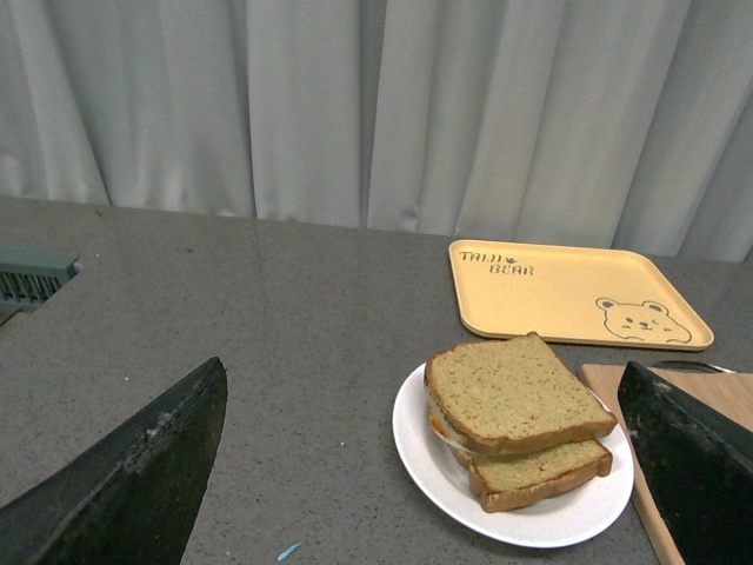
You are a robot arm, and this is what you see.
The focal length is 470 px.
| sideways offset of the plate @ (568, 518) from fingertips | Right by 5 in |
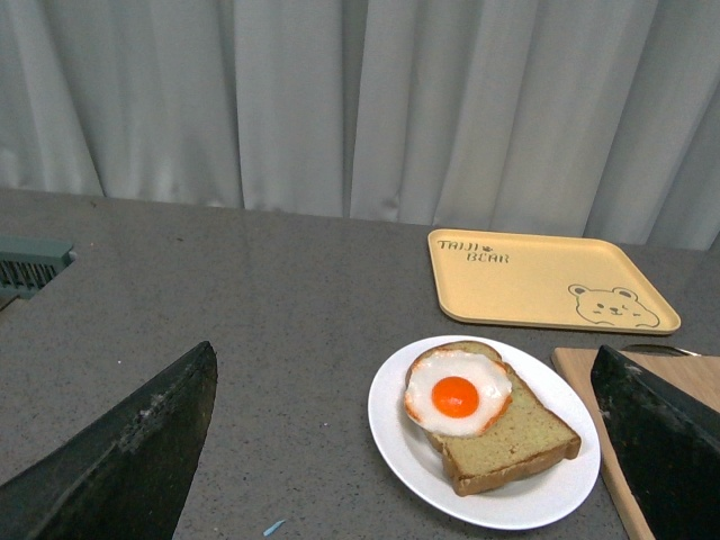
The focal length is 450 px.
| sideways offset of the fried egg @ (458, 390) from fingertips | Right by 3 in |
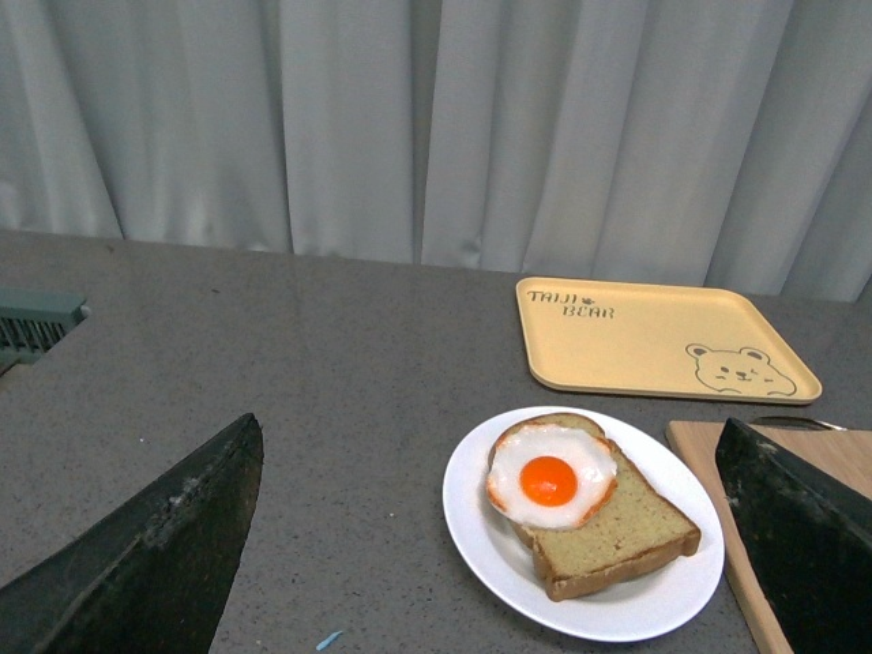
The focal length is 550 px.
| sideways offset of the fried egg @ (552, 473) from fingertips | Right by 3 in |
